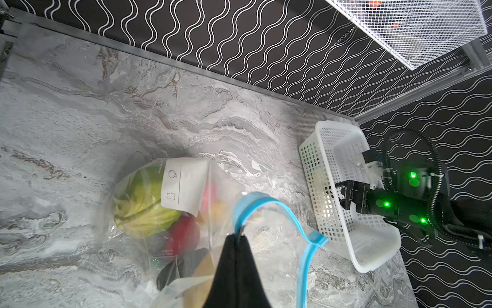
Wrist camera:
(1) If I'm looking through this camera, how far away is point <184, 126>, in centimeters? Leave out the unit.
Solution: 40.1
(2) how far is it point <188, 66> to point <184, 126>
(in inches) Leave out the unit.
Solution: 6.8
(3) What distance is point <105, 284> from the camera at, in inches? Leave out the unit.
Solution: 10.7
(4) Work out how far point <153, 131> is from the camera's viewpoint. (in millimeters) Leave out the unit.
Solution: 361
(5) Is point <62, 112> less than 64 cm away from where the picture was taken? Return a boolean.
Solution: true
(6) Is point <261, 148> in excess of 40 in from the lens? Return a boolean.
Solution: false
